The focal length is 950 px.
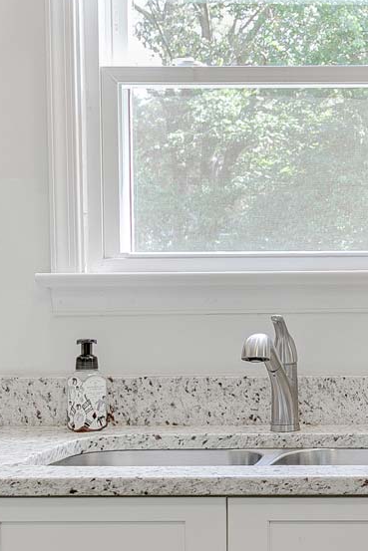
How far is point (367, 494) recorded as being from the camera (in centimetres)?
163

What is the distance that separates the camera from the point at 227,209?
226cm

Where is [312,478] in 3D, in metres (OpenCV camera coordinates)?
(0.22, 0.35, 1.62)

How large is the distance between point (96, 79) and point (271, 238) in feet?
1.84

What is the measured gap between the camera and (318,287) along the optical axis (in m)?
2.16

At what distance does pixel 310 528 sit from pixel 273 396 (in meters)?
0.44

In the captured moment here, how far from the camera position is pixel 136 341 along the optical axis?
87.1 inches

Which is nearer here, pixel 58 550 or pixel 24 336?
pixel 58 550

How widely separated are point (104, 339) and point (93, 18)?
2.47 ft

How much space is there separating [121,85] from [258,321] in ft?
2.13

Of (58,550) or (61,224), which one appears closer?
(58,550)

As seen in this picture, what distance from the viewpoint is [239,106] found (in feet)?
7.37

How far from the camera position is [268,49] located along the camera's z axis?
224 centimetres

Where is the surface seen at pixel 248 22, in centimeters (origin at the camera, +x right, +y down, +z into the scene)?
(15, -61, 225)

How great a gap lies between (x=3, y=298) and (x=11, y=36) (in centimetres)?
61

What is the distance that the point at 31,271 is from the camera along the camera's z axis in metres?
2.23

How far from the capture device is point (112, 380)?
219 cm

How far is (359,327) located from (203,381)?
0.38 m

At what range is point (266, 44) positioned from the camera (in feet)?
7.35

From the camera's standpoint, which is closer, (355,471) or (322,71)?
(355,471)

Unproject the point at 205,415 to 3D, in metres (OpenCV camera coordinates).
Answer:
(0.05, 0.32, 2.16)
